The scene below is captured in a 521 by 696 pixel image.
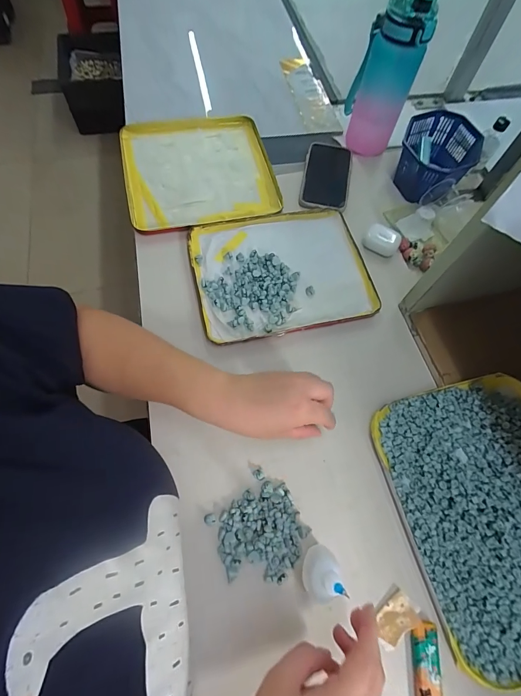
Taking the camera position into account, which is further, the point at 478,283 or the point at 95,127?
the point at 95,127

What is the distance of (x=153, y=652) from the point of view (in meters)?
0.243

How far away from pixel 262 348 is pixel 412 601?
1.019 ft

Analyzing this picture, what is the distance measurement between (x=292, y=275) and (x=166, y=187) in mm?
271

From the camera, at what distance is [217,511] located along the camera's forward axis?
374mm

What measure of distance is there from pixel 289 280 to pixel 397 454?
26.8 centimetres

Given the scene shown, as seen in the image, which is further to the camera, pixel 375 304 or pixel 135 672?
pixel 375 304

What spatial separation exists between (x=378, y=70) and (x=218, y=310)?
1.567 ft

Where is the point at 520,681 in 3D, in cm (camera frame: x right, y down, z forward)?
(24.0, 30.7, 32.5)

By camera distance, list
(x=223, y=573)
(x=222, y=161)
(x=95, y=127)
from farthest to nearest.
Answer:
(x=95, y=127)
(x=222, y=161)
(x=223, y=573)

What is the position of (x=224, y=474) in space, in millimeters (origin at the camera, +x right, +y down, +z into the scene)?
(-41, 144, 390)

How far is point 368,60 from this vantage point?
54.9cm

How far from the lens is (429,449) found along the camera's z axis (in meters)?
0.394

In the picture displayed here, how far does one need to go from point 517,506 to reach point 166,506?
358 millimetres

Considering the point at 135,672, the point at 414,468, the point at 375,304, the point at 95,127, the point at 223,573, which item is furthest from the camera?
the point at 95,127

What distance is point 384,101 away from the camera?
0.595 meters

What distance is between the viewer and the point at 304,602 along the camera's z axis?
1.125 ft

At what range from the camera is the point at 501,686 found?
32.4 cm

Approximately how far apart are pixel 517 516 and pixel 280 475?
24.5 cm

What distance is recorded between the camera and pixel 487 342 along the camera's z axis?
49.0 cm

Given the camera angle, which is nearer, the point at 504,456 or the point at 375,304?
the point at 504,456

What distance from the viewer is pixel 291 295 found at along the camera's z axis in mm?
490

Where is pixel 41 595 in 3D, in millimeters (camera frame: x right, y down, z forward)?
(-123, 140, 193)
